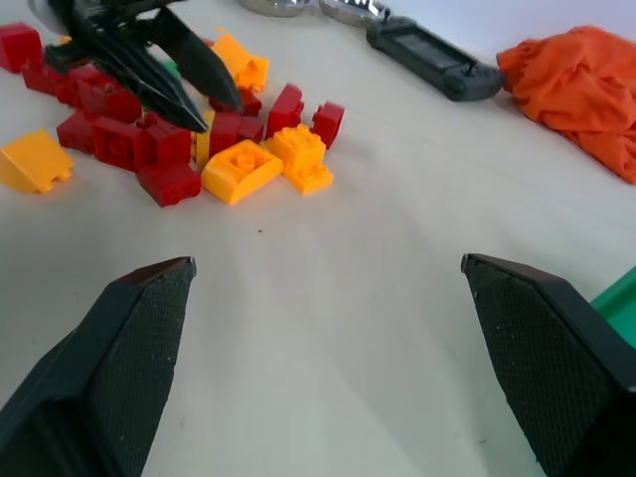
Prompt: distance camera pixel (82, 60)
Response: I'd say 21.7 centimetres.

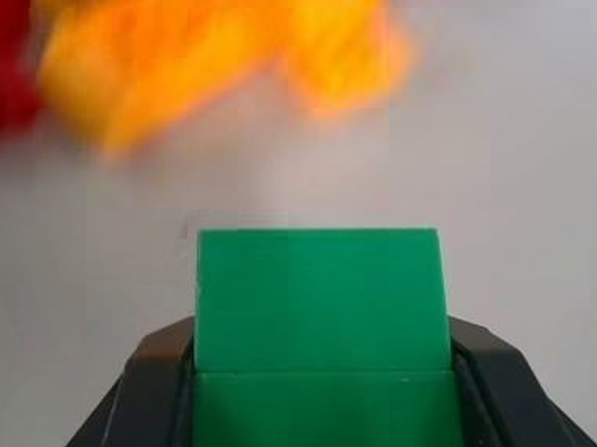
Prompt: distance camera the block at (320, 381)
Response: I'd say 7.5 centimetres.

